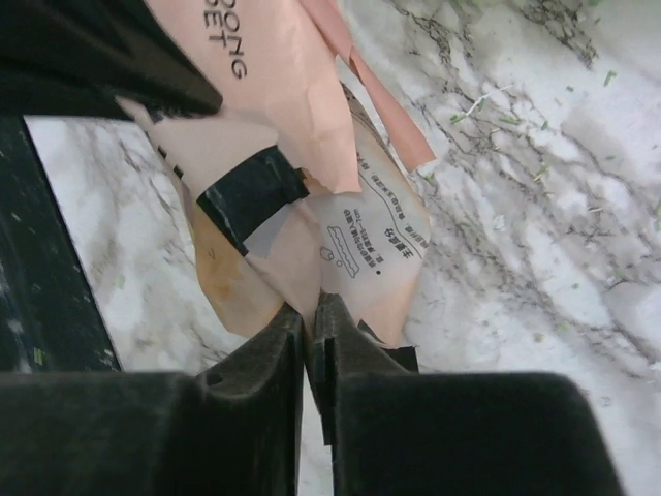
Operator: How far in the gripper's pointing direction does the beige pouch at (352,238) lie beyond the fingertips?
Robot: approximately 30 mm
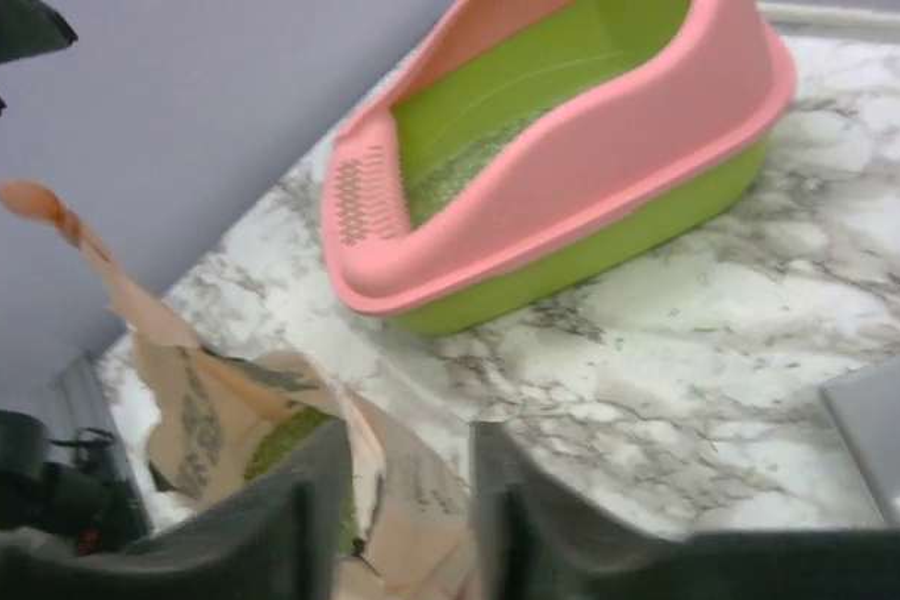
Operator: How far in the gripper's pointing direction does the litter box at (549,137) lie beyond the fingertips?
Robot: approximately 243 mm
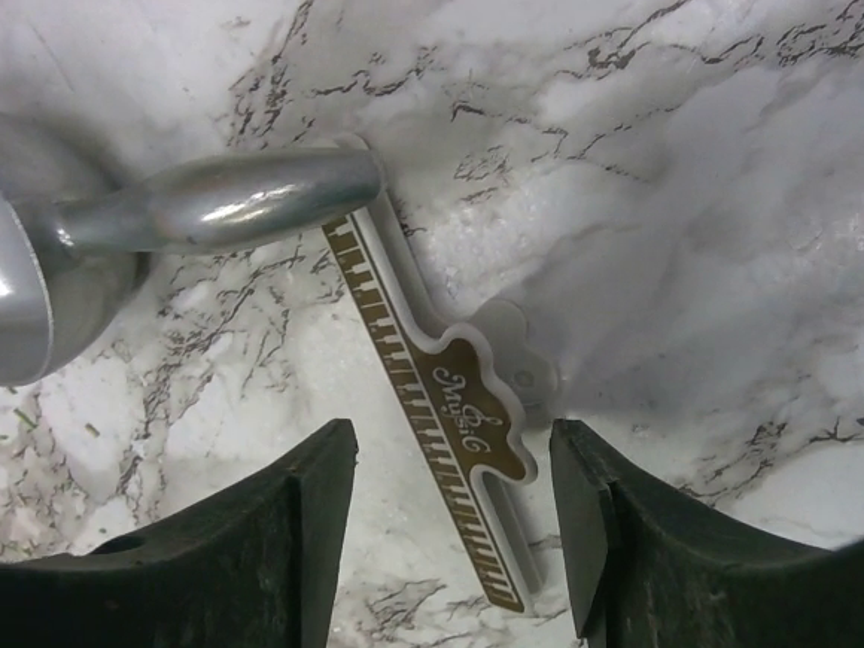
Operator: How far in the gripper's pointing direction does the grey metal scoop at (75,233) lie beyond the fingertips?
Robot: approximately 38 mm
